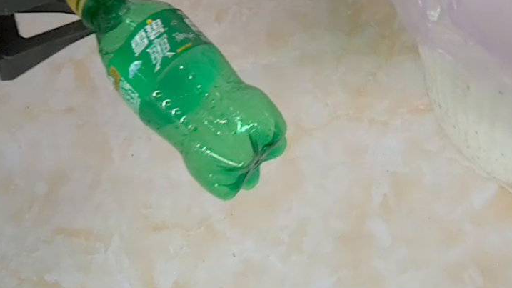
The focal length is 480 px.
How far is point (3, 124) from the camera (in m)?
0.559
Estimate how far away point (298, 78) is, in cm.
46.7
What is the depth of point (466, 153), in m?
0.386
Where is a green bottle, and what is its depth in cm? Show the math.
Position in the image: (176, 78)
Edge pixels: (137, 113), (212, 44)
Apparent span = sqrt((212 - 137)**2 + (113 - 44)**2) = 102 px
True span ~ 5.4 cm
Depth = focal length * true span / apparent span = 480 * 5.4 / 102 = 25.4 cm
